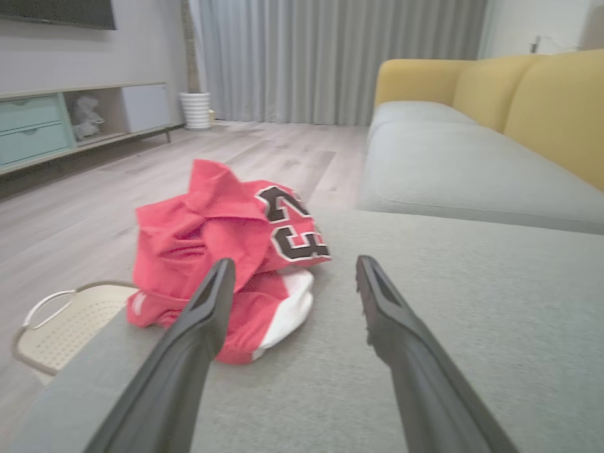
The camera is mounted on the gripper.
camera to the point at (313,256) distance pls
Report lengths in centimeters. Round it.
32
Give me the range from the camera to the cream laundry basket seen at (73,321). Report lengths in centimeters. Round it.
66
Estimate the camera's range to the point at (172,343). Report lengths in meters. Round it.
0.07
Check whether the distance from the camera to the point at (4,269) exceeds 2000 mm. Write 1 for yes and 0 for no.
0
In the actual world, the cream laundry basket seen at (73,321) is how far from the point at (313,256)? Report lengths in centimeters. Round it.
65
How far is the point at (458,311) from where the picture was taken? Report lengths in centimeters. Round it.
29
